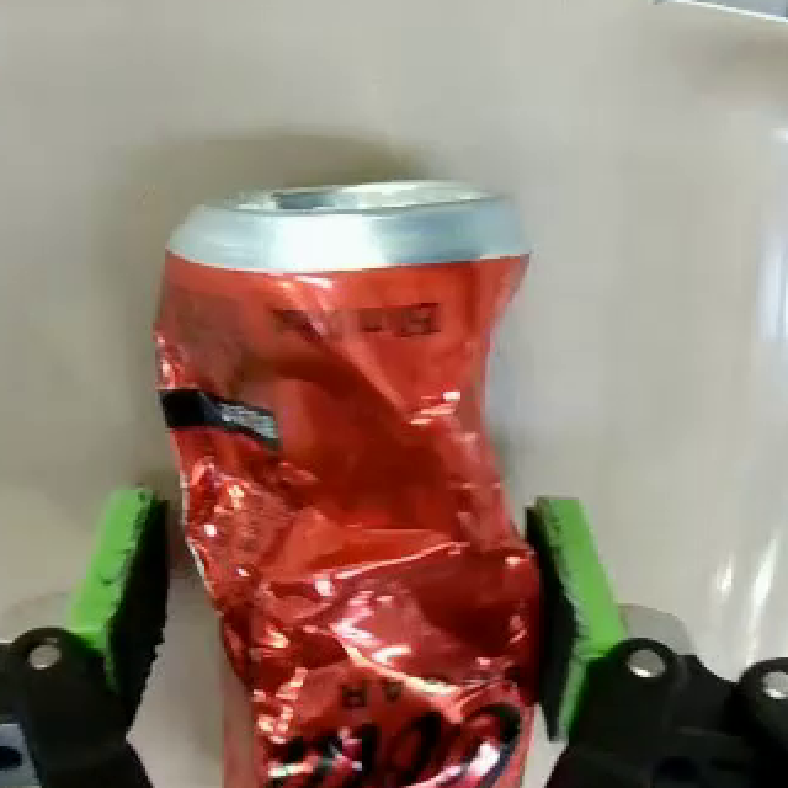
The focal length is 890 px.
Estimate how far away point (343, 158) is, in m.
0.144
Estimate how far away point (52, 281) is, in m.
0.143
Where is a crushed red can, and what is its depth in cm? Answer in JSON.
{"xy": [328, 316], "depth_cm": 10.7}
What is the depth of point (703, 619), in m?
0.178
